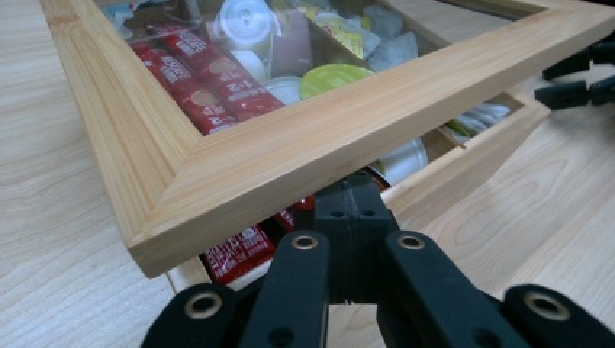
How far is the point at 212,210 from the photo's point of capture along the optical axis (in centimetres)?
6.7

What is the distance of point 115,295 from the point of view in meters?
0.171

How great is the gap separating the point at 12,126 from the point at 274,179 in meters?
0.267

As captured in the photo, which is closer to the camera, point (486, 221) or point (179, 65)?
point (179, 65)

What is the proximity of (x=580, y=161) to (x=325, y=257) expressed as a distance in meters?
0.324

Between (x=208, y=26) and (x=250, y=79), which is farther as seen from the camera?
(x=208, y=26)

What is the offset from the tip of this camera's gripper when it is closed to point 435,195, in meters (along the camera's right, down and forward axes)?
(0.056, 0.003, 0.046)

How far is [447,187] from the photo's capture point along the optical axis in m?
0.165

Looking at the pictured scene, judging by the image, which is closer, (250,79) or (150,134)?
(150,134)

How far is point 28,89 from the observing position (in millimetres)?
257

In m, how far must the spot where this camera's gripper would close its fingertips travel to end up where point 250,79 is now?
0.093

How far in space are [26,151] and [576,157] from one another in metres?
0.446

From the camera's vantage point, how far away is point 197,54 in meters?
0.191

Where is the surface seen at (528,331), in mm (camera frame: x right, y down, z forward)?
(36, 25, 51)

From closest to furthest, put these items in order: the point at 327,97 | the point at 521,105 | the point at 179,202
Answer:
the point at 179,202
the point at 327,97
the point at 521,105

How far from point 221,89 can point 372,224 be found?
0.398 ft

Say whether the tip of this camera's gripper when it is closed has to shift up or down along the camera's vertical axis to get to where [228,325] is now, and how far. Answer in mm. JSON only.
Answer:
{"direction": "down", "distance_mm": 18}

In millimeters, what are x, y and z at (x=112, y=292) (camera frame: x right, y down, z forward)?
(-107, 65, 172)

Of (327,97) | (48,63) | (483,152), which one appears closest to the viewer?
(327,97)

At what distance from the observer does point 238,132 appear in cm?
8.3

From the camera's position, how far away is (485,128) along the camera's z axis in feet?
0.624

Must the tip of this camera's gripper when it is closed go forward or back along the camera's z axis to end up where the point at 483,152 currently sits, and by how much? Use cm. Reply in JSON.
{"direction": "forward", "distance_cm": 5.4}

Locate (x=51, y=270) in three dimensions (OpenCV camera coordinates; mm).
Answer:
(-143, 54, 175)

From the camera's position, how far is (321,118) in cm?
8.8

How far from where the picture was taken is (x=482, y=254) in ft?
0.696

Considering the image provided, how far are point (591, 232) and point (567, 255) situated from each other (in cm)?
3.5

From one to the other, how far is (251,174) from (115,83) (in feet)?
0.195
